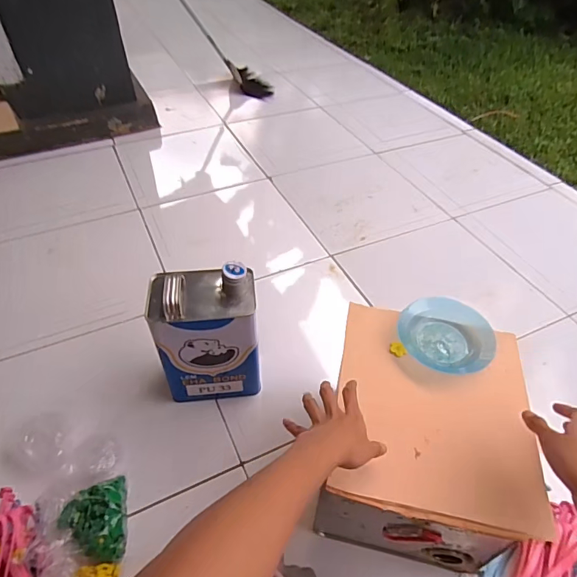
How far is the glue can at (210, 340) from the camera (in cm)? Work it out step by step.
Edge pixels: (202, 269), (202, 399)
Real size ≈ 22.6 cm
Size in pixels = 399 − 269 = 130 px
Focal length ≈ 430 px
Depth = focal length × real size / size in pixels = 430 × 22.6 / 130 = 74.8 cm
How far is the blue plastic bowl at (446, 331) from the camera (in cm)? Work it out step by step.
Edge pixels: (397, 334), (495, 334)
Real size ≈ 13.6 cm
Size in pixels = 495 − 397 = 98 px
Depth = focal length × real size / size in pixels = 430 × 13.6 / 98 = 59.7 cm
